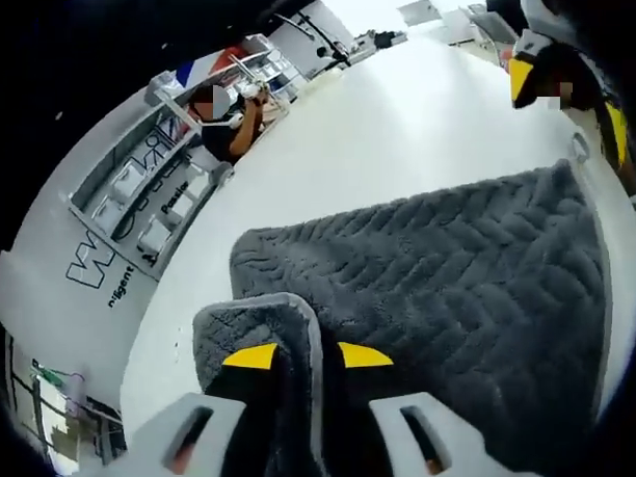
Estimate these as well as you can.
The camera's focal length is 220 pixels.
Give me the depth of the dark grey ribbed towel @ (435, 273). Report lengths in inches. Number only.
4.5
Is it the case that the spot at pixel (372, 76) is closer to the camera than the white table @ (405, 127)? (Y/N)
N
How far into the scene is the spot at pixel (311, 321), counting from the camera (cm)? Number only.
12.8
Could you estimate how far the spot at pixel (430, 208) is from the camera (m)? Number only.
0.147
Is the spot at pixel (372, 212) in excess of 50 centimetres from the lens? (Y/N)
N
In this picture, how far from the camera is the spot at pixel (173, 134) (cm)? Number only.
258.7
